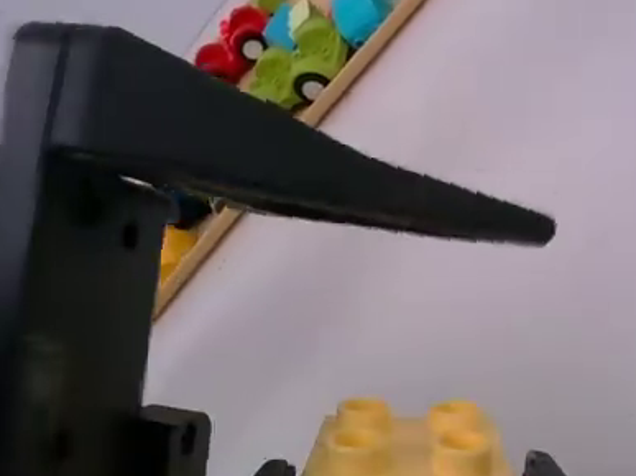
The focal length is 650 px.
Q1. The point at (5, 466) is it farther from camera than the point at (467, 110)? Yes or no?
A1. No.

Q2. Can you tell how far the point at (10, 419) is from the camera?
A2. Roughly 9.5cm.

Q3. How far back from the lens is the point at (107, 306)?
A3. Roughly 11.6cm.

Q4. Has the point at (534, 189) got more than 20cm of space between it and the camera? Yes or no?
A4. Yes.

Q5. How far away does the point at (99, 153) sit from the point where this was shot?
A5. Roughly 9.4cm.

